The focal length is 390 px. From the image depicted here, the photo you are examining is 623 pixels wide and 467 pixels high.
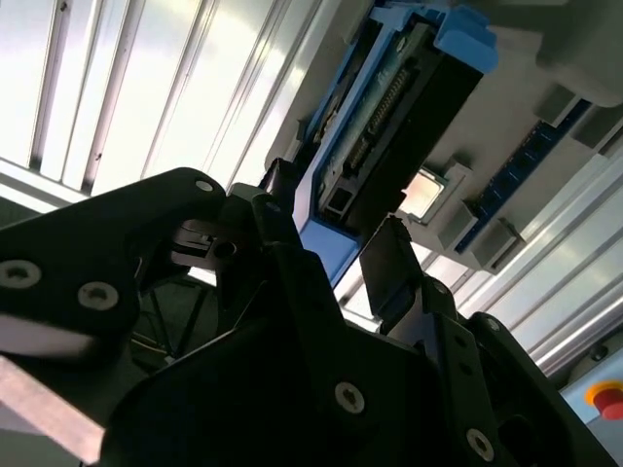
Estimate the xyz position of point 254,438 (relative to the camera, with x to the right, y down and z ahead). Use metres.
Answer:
(-0.008, 0.032, 0.059)

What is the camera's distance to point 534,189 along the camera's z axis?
0.953 feet

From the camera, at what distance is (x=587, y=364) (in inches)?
14.70

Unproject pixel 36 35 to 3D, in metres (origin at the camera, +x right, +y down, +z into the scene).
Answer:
(-0.179, -0.129, 0.250)

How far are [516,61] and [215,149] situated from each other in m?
0.212

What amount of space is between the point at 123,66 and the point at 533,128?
28.4 centimetres

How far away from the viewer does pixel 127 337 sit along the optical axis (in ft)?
0.205

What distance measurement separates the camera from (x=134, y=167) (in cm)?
29.9

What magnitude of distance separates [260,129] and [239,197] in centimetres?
17.7

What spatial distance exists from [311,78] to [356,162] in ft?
0.493

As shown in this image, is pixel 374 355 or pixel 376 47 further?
pixel 376 47

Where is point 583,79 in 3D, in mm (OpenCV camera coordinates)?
(87, -49, 121)

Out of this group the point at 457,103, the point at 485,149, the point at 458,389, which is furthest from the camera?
the point at 485,149

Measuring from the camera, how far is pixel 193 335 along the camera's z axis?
4.572 feet

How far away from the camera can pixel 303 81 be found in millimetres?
256

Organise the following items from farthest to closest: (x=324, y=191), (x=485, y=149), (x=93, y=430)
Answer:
(x=485, y=149) → (x=324, y=191) → (x=93, y=430)

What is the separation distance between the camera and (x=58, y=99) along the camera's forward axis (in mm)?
272

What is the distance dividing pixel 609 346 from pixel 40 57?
0.528 metres

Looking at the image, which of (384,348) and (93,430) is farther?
(384,348)

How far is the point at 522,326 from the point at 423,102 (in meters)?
0.339

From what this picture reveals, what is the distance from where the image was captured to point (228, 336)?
75mm

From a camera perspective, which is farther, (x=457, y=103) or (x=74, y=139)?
(x=74, y=139)

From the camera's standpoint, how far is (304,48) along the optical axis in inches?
9.84
